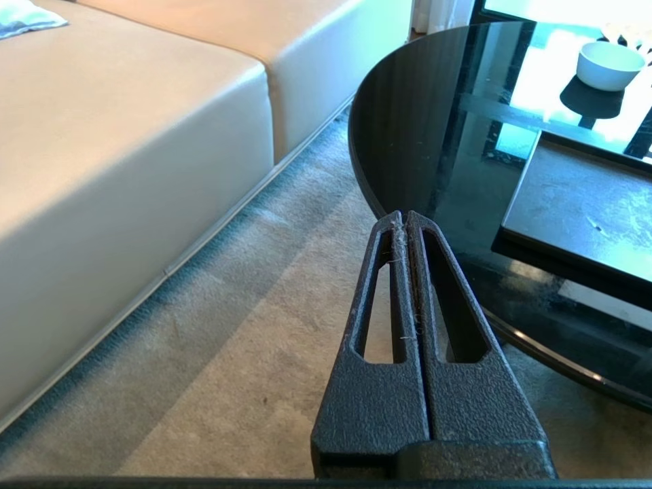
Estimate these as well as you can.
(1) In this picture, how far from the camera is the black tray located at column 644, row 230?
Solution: Somewhere near 52.5cm.
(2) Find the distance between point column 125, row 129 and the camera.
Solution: 71.6cm, roughly.
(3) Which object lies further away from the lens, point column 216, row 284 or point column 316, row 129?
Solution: Point column 316, row 129 is further away.
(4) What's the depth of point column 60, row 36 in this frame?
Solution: 92.1cm from the camera.
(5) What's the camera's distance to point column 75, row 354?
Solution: It's about 76.7cm away.
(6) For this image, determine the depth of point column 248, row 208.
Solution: Estimated at 122.2cm.
